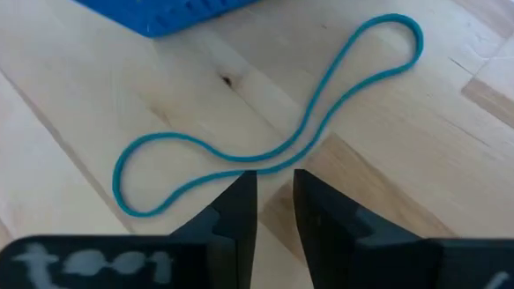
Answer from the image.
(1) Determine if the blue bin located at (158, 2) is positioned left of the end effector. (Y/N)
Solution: Y
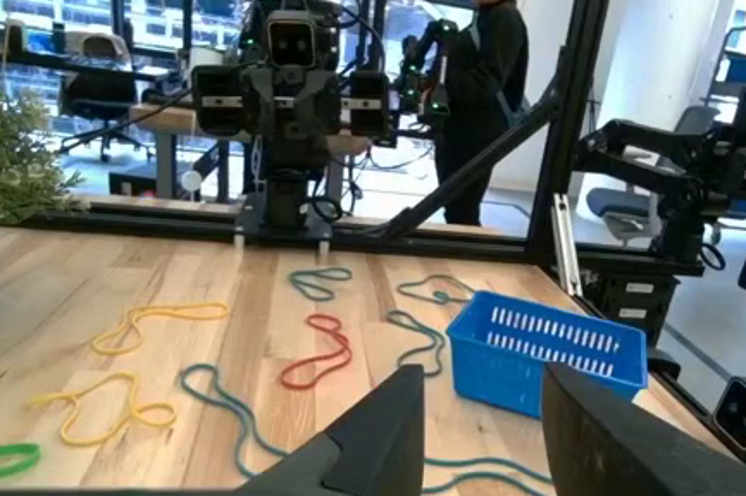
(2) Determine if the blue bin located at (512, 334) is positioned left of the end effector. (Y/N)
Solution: N
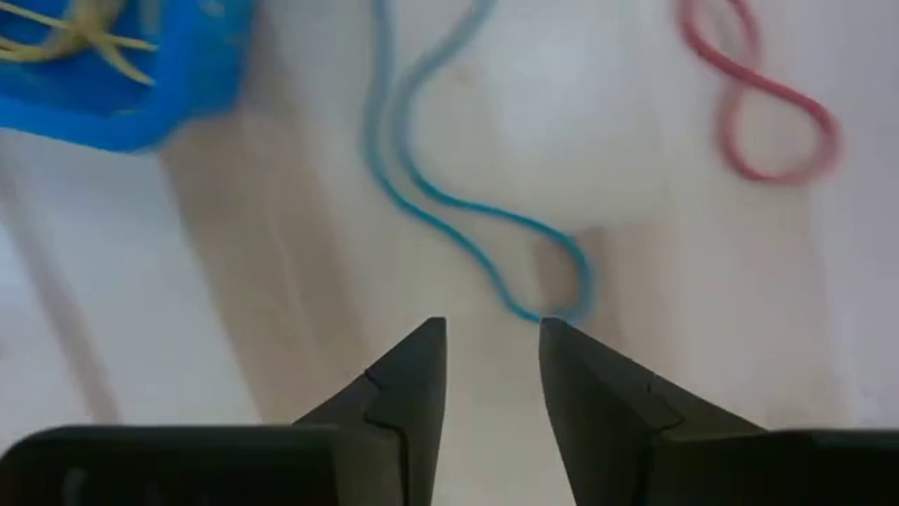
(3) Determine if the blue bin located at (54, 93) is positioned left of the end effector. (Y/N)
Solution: Y
